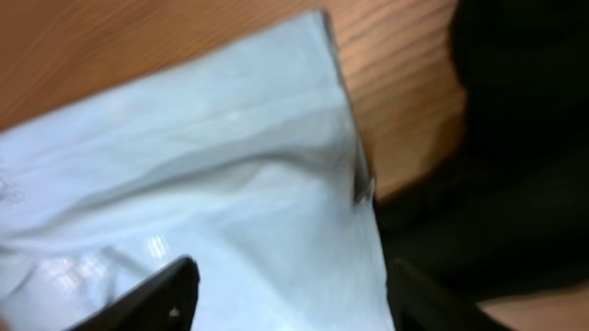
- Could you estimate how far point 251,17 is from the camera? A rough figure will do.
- 23 cm.
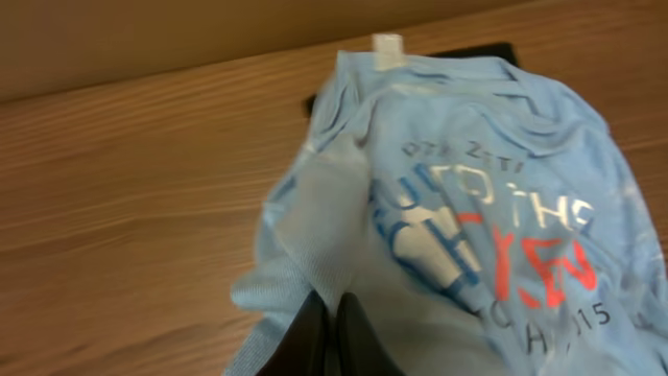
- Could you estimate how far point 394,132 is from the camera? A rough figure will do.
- 27 cm.
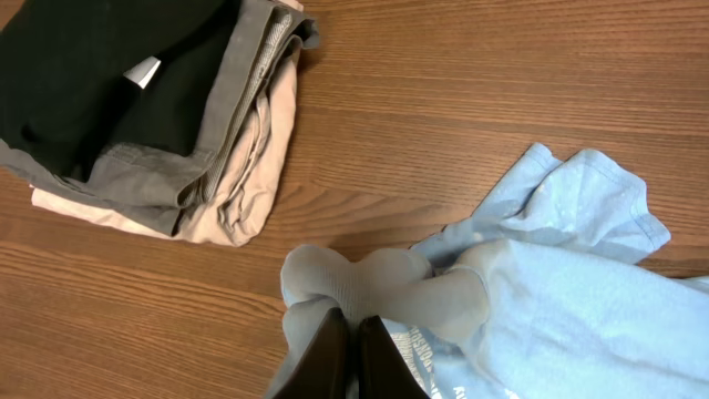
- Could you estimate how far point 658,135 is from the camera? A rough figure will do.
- 34 cm.
